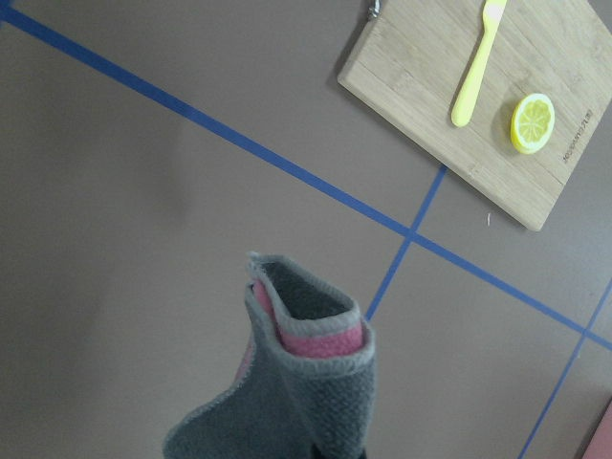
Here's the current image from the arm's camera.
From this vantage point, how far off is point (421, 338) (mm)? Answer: Maybe 521 mm.
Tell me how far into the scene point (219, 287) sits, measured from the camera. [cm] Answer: It's about 39.8 cm away.
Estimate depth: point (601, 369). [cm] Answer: It's 71.0 cm away.
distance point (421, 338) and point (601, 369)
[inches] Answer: Best guess: 15.8 in.
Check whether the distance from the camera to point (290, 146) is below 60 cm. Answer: Yes
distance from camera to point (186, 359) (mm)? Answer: About 401 mm from the camera.
